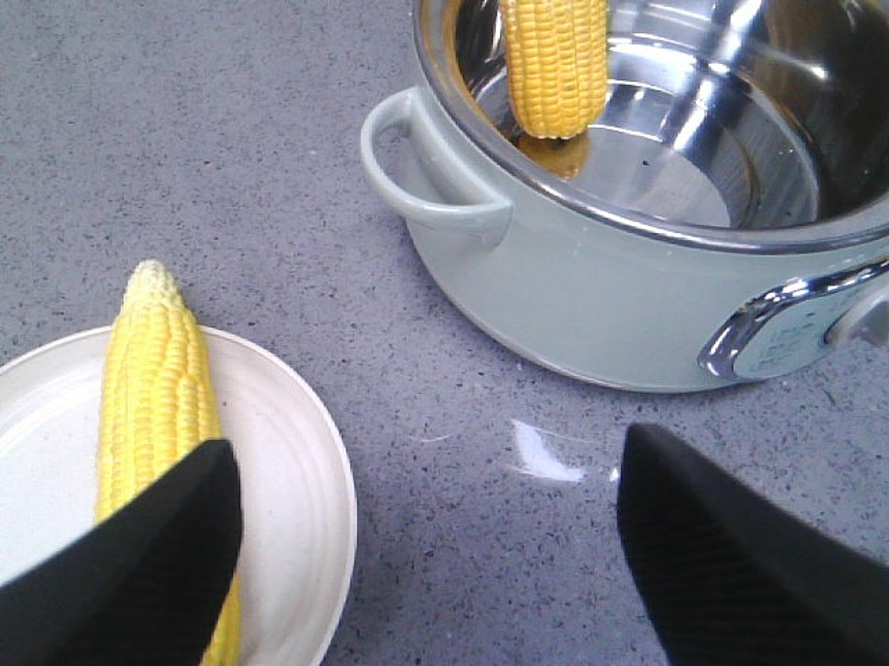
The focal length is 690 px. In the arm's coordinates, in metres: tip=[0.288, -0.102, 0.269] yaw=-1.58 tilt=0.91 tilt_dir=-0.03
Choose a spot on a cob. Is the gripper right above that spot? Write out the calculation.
Cob: pixel (557, 38)
Where the gripper would land: (402, 614)
Error right in the image ≈ 0.065 m
Error up in the image ≈ 0.234 m
Image right, in the arm's axes = (cos(yaw), sin(yaw)) = (cos(-1.58), sin(-1.58)) = (-0.009, -1.000)
Image up, in the arm's axes = (-sin(yaw), cos(yaw)) = (1.000, -0.009)
Move = error right × image right + error up × image up = 0.065 × (-0.009, -1.000) + 0.234 × (1.000, -0.009) = (0.233, -0.067) m
New position = tip + move = (0.288, -0.102) + (0.233, -0.067) = (0.521, -0.169) m
Distance to move = √(0.233² + (-0.067)²) = 0.242 m
Lined up (within 0.02 m)? 0.242 ≥ 0.02, so no
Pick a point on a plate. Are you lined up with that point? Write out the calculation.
Plate: pixel (297, 486)
Where the gripper would land: (402, 614)
Error right in the image ≈ -0.047 m
Error up in the image ≈ 0.051 m
Image right, in the arm's axes = (cos(yaw), sin(yaw)) = (cos(-1.58), sin(-1.58)) = (-0.009, -1.000)
Image up, in the arm's axes = (-sin(yaw), cos(yaw)) = (1.000, -0.009)
Move = error right × image right + error up × image up = -0.047 × (-0.009, -1.000) + 0.051 × (1.000, -0.009) = (0.051, 0.047) m
New position = tip + move = (0.288, -0.102) + (0.051, 0.047) = (0.339, -0.055) m
Distance to move = √(0.051² + 0.047²) = 0.069 m
Lined up (within 0.02 m)? 0.069 ≥ 0.02, so no
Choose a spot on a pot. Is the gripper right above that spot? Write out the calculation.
Pot: pixel (692, 246)
Where the gripper would land: (402, 614)
Error right in the image ≈ 0.094 m
Error up in the image ≈ 0.102 m
Image right, in the arm's axes = (cos(yaw), sin(yaw)) = (cos(-1.58), sin(-1.58)) = (-0.009, -1.000)
Image up, in the arm's axes = (-sin(yaw), cos(yaw)) = (1.000, -0.009)
Move = error right × image right + error up × image up = 0.094 × (-0.009, -1.000) + 0.102 × (1.000, -0.009) = (0.101, -0.095) m
New position = tip + move = (0.288, -0.102) + (0.101, -0.095) = (0.389, -0.197) m
Distance to move = √(0.101² + (-0.095)²) = 0.139 m
Lined up (within 0.02 m)? 0.139 ≥ 0.02, so no
